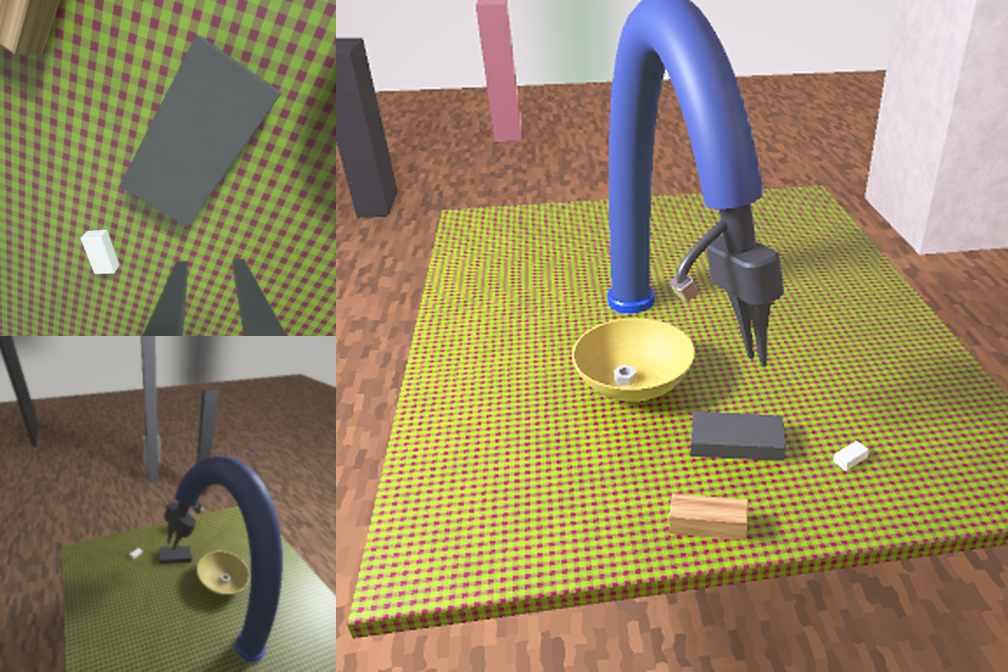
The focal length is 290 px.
| the block located at (100,252) camera range | 12.0 in |
| nearer to lens (the box located at (197,131) / the spot at pixel (21,159)) | The box located at (197,131) |
| camera-to-spot at pixel (161,146) distance | 9.3 in |
| the spot at pixel (220,16) distance from lens | 8.7 in |
